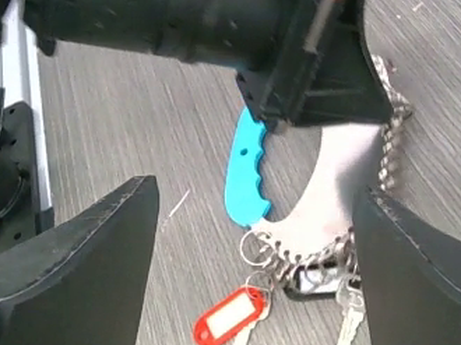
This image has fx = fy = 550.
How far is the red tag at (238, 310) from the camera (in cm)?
34.0
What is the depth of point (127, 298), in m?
0.123
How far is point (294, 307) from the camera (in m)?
0.328
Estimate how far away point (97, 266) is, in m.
0.100
